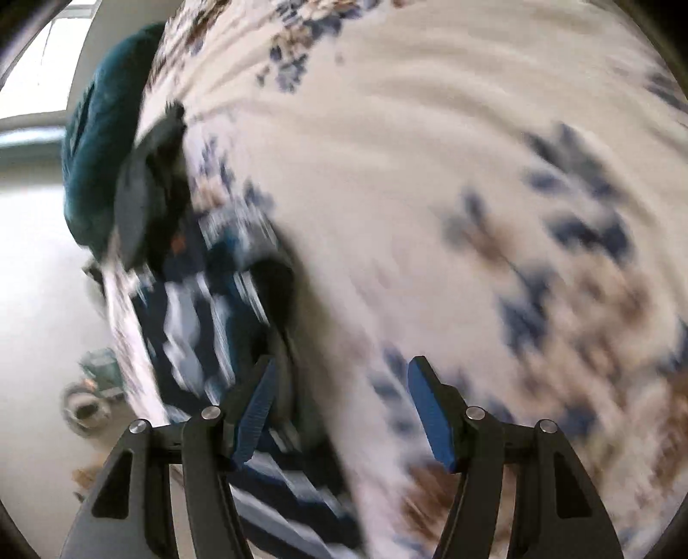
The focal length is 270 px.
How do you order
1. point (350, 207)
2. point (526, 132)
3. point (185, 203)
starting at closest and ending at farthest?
point (526, 132), point (350, 207), point (185, 203)

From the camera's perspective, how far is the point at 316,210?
0.650ft

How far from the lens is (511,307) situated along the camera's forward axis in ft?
0.445

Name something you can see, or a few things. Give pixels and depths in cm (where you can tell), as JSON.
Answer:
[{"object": "dark teal cushion", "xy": [98, 140]}, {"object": "striped garment", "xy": [206, 327]}, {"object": "floral bedspread", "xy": [452, 172], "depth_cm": 14.3}, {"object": "pale floor", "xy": [39, 301]}]

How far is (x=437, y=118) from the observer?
13.9 cm

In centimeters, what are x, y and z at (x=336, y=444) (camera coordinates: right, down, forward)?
(-0.7, 14.0, 21.4)

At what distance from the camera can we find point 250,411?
0.263ft

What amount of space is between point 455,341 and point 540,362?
6.1 centimetres

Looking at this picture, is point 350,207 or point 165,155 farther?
point 165,155

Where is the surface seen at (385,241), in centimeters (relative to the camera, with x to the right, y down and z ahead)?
(2.8, -3.4, 17.3)

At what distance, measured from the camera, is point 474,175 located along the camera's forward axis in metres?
0.136

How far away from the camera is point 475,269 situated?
0.145 metres

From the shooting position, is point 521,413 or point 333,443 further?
point 333,443

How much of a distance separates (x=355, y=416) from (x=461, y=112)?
239mm

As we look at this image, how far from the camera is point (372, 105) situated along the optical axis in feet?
0.526

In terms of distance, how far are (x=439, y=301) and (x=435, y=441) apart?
0.102 metres

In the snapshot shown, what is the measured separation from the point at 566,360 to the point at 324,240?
0.192 metres

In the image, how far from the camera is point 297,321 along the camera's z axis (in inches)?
8.71
